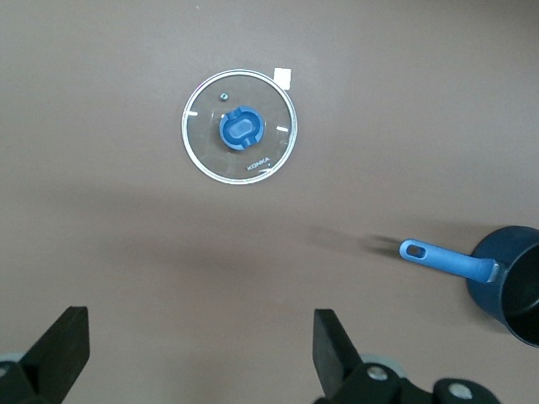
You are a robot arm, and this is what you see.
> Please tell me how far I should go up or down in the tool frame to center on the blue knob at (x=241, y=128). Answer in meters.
up 0.09 m
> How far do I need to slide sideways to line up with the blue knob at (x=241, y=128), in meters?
right 0.03 m
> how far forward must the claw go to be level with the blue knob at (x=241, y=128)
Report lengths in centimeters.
around 37 cm
